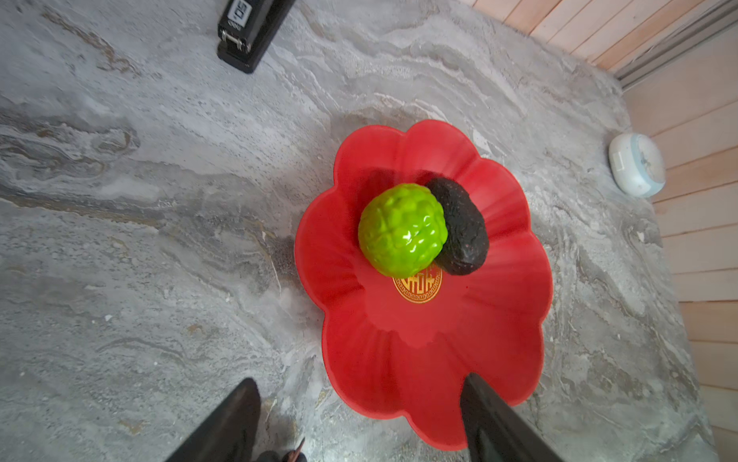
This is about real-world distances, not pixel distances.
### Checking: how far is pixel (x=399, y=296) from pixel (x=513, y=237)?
about 13.7 centimetres

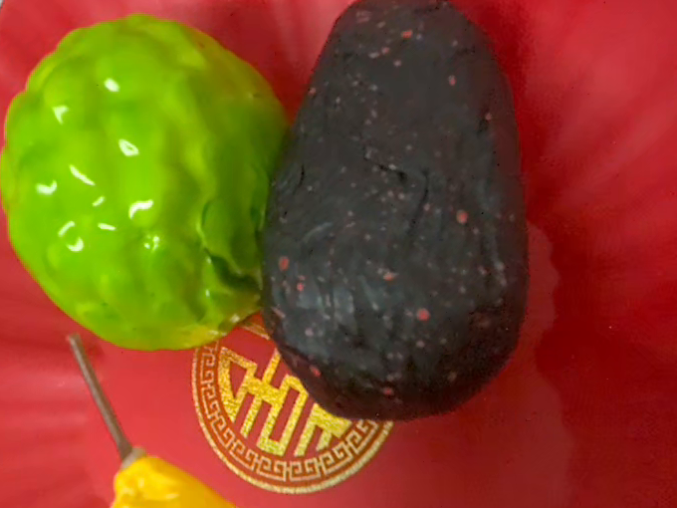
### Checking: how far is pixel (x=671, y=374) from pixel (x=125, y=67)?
about 12.3 centimetres

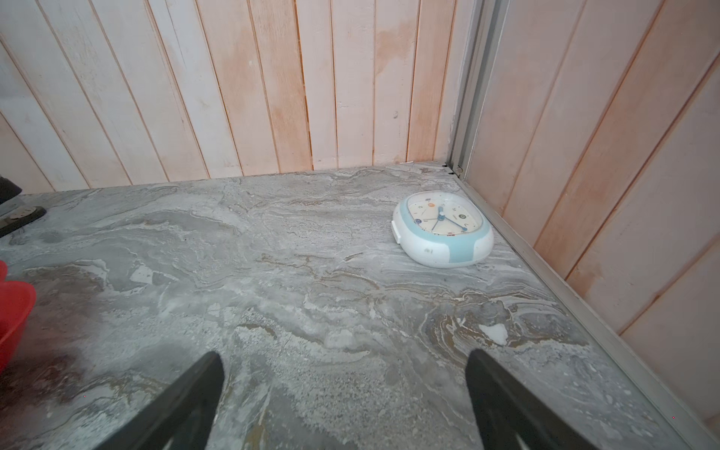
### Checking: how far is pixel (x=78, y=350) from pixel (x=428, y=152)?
about 53.4 centimetres

